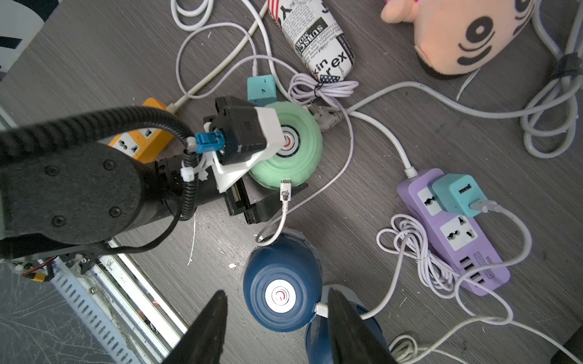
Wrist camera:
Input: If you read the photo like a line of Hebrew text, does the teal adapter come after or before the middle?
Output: before
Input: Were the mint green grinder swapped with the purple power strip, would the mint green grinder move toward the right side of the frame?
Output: yes
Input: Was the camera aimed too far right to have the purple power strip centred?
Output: no
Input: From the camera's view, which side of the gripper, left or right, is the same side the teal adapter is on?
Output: right
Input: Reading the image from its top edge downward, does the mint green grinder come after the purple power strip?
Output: no
